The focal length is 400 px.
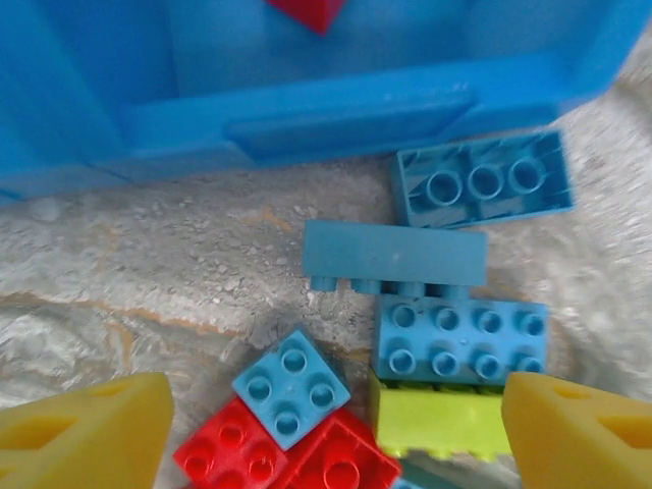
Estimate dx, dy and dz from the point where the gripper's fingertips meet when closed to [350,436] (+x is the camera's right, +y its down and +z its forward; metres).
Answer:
(0.006, 0.034, 0.051)

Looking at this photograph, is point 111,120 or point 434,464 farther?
point 434,464

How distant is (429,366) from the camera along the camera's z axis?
0.487 ft

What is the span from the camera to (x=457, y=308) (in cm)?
14.9

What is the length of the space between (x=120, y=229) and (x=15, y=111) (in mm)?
74

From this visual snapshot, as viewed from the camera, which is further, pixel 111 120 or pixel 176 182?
pixel 176 182

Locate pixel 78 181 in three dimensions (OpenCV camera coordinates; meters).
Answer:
(-0.084, -0.021, 0.132)

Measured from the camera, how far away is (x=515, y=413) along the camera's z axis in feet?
0.284

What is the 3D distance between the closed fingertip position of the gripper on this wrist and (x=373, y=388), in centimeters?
6.5

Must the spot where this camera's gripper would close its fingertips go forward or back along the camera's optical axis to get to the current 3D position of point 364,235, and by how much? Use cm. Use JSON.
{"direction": "forward", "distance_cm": 4.5}

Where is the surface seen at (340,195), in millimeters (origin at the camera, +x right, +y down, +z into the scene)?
(4, -21, 169)

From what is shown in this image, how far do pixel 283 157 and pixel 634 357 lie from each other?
0.559ft

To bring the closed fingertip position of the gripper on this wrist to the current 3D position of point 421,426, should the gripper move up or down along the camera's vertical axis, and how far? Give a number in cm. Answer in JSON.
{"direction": "down", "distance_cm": 2.7}

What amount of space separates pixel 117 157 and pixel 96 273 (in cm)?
7.2

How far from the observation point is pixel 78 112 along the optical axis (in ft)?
0.325

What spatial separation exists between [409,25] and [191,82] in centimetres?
9.6

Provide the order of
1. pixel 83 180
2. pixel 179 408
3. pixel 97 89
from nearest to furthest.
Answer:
pixel 97 89, pixel 83 180, pixel 179 408

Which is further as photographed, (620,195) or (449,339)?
(620,195)

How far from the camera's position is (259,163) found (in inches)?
5.50

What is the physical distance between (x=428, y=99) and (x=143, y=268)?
0.128 metres

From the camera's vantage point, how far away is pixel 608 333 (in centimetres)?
17.1

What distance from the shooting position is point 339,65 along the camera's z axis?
16.9cm

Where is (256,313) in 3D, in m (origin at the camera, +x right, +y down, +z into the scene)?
(-0.031, 0.028, 0.166)

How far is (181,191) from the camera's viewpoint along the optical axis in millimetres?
167

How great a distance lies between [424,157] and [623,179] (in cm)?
9.8

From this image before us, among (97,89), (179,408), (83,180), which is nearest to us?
(97,89)

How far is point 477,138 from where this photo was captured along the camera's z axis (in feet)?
0.533
